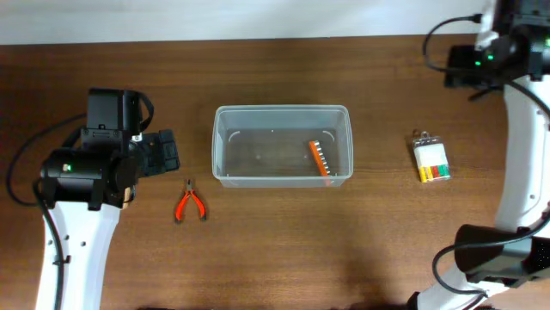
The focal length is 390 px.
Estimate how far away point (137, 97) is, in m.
0.509
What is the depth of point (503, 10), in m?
0.519
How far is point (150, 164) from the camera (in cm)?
60.7
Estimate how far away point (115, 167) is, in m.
0.431
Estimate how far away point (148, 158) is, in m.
0.606
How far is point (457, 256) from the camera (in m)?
0.526
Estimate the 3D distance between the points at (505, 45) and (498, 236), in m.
0.221
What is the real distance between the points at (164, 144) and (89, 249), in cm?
25.2
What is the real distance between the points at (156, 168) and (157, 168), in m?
0.001
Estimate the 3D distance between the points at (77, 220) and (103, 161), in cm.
6.5
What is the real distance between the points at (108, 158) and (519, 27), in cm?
49.3
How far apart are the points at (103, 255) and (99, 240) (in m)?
0.024
